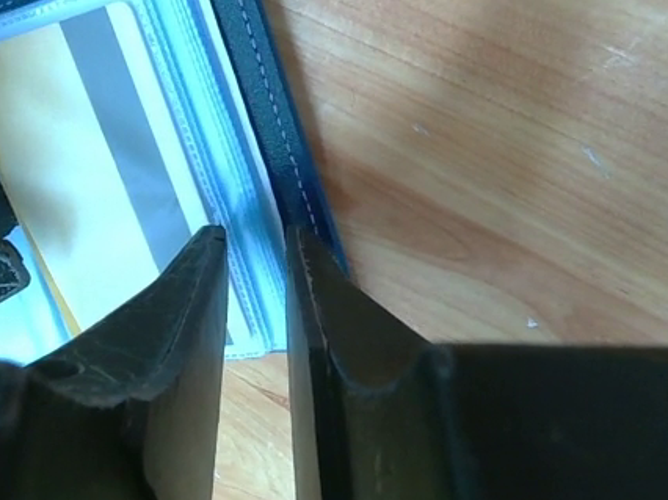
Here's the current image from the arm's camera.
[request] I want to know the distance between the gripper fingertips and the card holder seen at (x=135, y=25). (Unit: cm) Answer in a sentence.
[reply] The card holder seen at (x=135, y=25) sits 5.1 cm from the gripper's fingertips.
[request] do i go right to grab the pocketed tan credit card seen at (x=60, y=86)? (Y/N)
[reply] N
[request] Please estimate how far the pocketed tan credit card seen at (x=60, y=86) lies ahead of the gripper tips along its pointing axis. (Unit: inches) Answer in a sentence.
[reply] The axial distance from the jaws to the pocketed tan credit card seen at (x=60, y=86) is 1.2 in.
